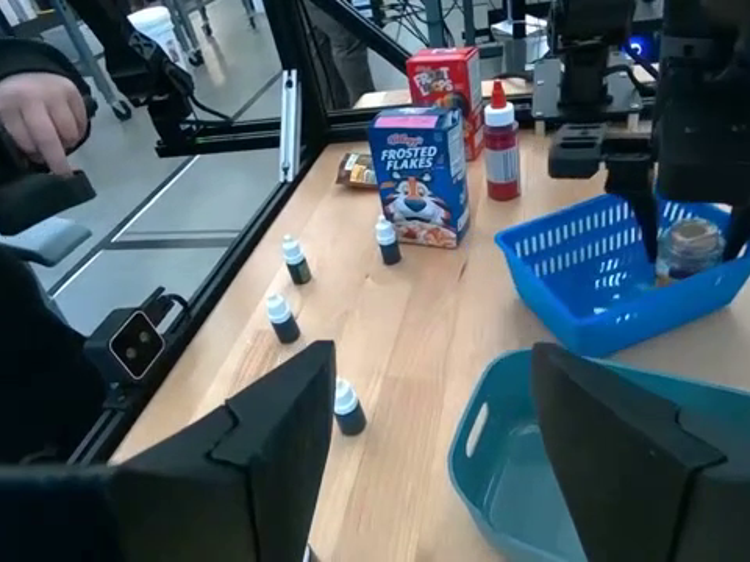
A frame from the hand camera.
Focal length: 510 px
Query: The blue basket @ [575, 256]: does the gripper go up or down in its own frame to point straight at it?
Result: Down.
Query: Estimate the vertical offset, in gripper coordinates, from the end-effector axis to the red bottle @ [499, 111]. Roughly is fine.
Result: 36 mm up.
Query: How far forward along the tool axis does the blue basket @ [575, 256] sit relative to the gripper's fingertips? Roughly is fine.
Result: 290 mm.
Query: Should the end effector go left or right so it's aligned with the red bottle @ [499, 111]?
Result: Right.
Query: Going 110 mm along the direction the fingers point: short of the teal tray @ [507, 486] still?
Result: Yes.
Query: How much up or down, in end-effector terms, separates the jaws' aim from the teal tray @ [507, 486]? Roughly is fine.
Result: 159 mm down.
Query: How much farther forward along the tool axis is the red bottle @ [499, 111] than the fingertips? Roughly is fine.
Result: 404 mm.
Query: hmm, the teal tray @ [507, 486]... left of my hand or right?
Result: Right.
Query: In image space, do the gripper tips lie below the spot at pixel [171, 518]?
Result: No.
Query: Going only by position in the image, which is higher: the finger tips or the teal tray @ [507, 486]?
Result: The finger tips.
